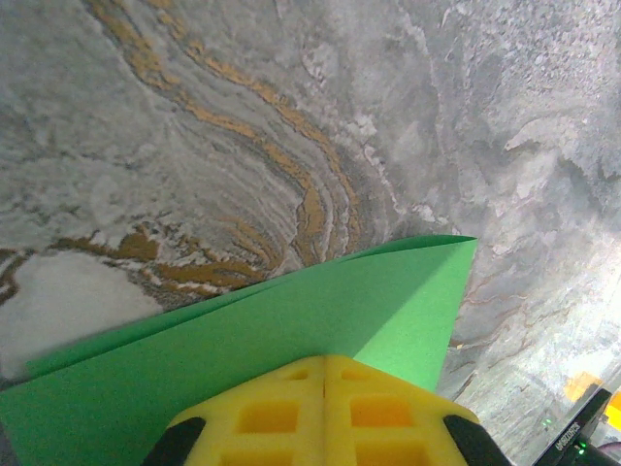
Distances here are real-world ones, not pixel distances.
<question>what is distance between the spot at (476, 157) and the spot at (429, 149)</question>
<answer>Approximately 0.021 meters.</answer>
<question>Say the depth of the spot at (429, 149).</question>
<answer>Approximately 0.088 meters.</answer>
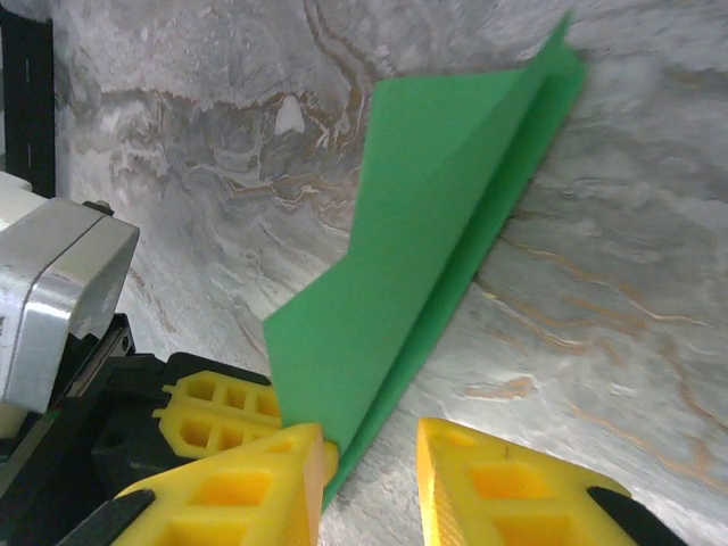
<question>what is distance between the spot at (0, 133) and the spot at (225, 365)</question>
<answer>Approximately 0.423 meters.</answer>
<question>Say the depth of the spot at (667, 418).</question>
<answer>Approximately 0.112 meters.</answer>
